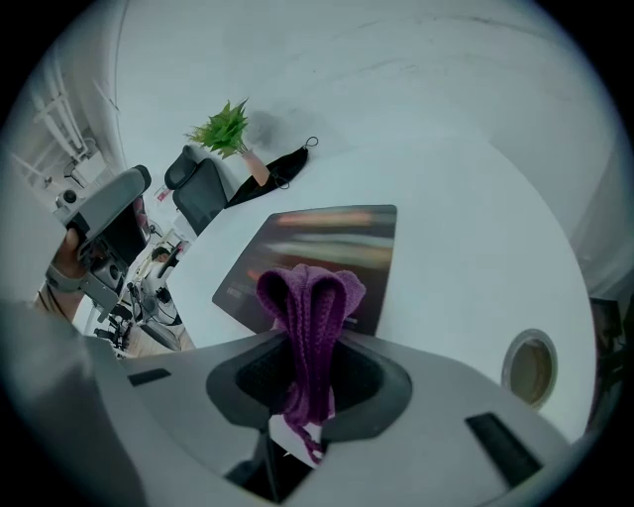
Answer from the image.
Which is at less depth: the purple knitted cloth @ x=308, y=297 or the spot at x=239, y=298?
Closer: the purple knitted cloth @ x=308, y=297

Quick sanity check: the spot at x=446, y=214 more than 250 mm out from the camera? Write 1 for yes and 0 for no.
0

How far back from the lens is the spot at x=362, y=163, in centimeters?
31 cm.

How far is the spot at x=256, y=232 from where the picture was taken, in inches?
The depth is 12 in.

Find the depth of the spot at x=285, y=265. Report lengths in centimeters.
Close to 19 cm.

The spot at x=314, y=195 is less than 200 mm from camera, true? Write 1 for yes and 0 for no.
0

